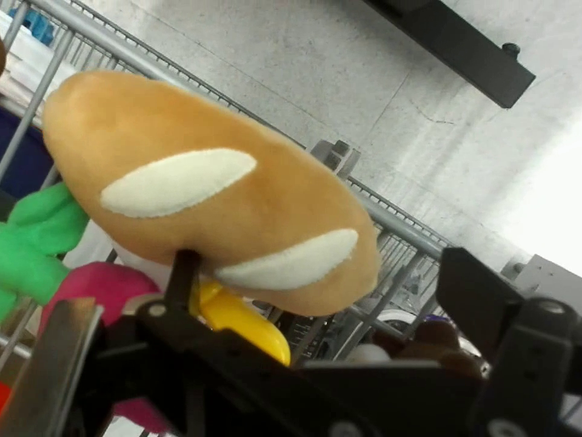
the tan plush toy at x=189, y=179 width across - 5 cm
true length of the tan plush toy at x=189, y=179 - 13 cm
